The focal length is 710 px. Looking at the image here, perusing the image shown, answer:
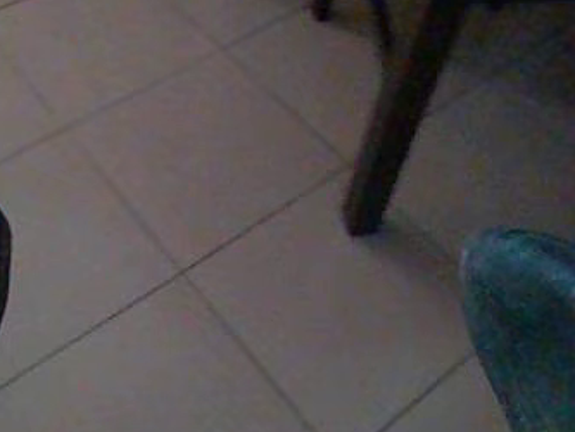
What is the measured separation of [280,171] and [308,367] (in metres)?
0.263

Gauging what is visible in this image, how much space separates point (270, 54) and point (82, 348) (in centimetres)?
51.3

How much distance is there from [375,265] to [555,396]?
807 millimetres

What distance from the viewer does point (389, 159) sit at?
31.25 inches

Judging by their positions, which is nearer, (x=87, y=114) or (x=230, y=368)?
(x=230, y=368)

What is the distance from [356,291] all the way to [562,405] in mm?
788

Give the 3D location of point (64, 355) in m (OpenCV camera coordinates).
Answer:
(-0.251, 0.157, 0.778)

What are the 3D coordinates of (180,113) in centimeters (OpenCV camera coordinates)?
(-14.9, -14.4, 96.9)

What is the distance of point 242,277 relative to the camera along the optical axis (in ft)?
2.812

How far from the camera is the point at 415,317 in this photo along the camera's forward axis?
33.86 inches

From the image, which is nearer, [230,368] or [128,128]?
[230,368]

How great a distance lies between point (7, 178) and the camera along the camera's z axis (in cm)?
87.9

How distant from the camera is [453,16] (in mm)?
612

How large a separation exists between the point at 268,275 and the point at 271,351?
0.094 metres

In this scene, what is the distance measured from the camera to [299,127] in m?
0.980

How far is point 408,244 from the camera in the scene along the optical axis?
2.974 ft

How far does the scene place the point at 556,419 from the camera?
0.085 metres

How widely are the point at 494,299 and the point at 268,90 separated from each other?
3.057ft

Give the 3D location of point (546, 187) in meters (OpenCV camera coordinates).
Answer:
(0.334, -0.039, 0.975)

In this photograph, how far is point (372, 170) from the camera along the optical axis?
0.809 meters

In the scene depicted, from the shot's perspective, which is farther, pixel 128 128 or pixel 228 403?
pixel 128 128
